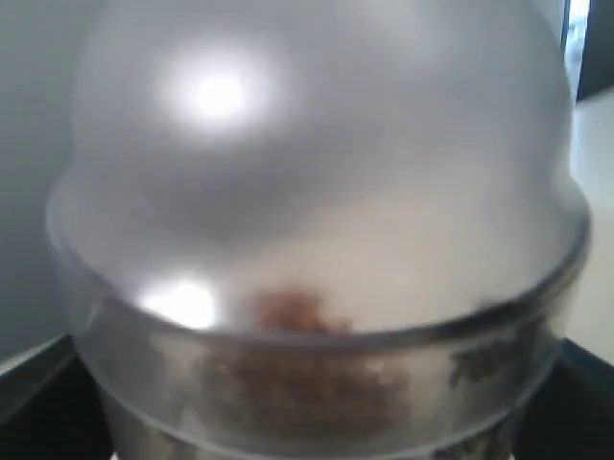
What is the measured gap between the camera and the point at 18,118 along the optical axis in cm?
68.0

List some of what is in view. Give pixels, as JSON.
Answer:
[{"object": "shaker bottle", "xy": [317, 241]}]

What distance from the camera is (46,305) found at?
2.528ft

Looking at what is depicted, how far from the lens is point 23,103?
67.9 cm

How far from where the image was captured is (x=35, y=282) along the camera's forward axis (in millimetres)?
750

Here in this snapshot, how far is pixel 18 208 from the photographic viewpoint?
707 millimetres

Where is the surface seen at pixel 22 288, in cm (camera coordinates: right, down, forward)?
(-43.9, 12.5, 74.1)

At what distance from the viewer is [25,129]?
0.69 meters

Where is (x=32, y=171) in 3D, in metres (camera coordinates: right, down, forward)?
(-0.405, -0.056, 0.706)

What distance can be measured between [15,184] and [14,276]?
0.14 meters

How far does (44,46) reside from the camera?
2.225ft

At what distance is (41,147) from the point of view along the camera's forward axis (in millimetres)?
707
